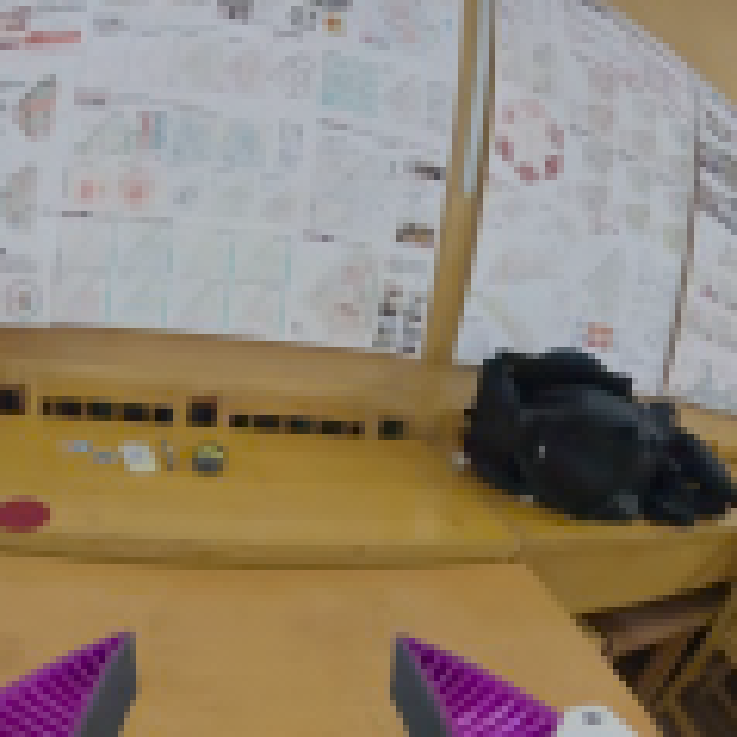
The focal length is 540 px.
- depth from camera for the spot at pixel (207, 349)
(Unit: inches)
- 44.7 inches
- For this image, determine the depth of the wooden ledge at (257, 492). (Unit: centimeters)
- 88.8 centimeters
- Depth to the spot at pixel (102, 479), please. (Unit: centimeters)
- 80.7 centimeters
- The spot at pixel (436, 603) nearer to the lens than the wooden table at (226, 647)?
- no
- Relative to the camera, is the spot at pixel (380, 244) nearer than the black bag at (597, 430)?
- no
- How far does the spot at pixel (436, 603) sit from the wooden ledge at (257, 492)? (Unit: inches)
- 13.9 inches
